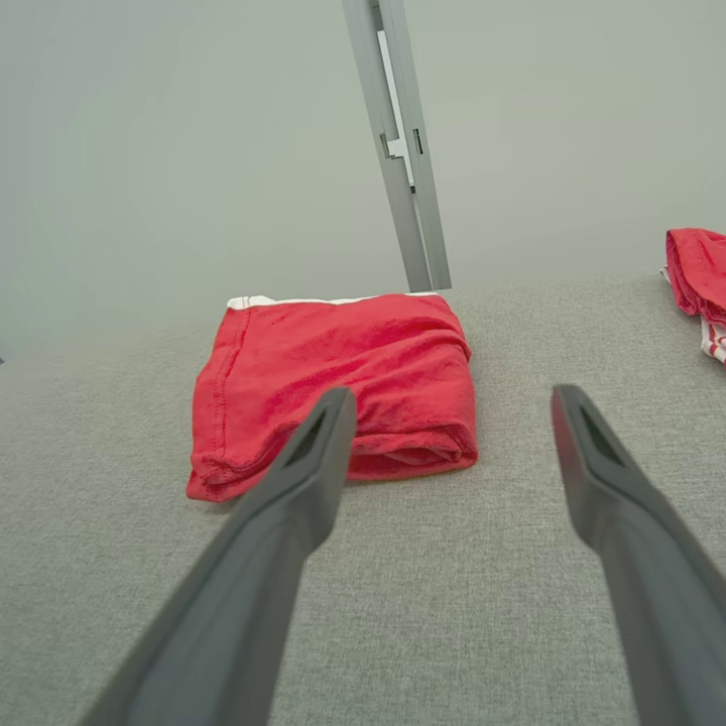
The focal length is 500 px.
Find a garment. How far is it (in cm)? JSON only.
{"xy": [266, 376], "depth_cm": 30.8}
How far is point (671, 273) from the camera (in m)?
0.406
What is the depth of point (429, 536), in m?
0.245
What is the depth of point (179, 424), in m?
0.369
